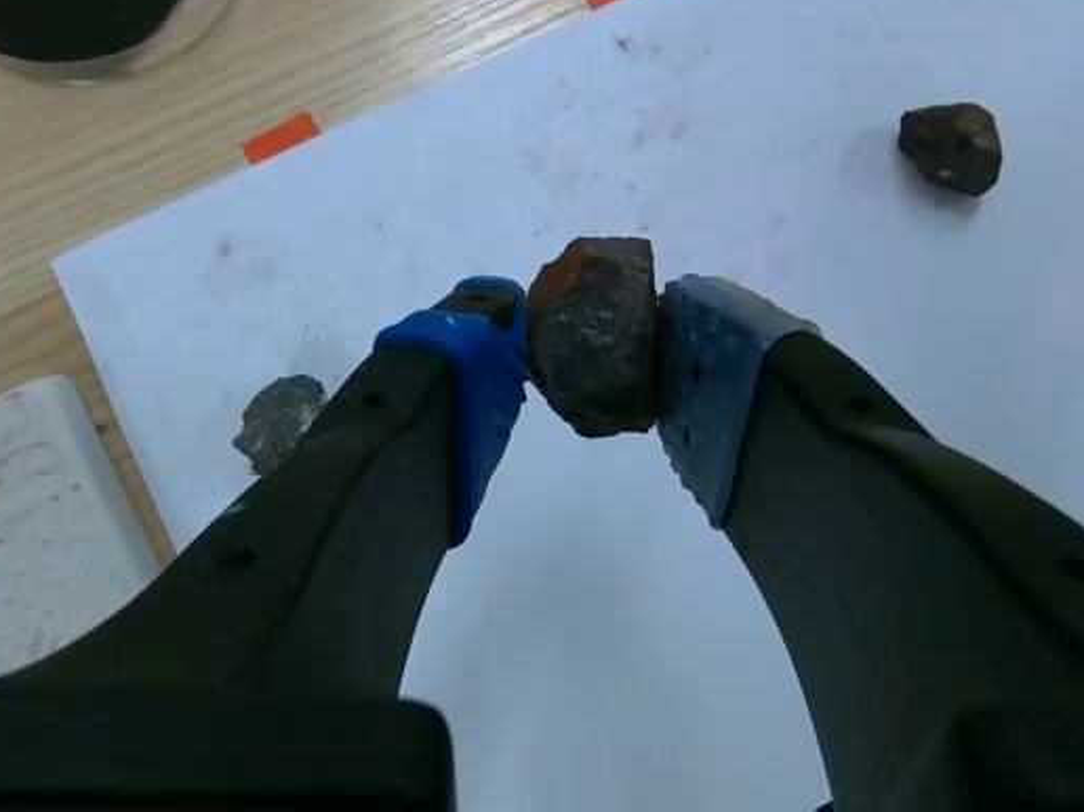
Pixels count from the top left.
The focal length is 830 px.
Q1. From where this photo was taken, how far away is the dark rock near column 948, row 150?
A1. 213 millimetres

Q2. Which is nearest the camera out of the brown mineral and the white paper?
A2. The brown mineral

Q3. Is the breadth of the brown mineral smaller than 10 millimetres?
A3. No

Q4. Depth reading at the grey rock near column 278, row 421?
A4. 193 millimetres

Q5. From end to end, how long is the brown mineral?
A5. 33 millimetres

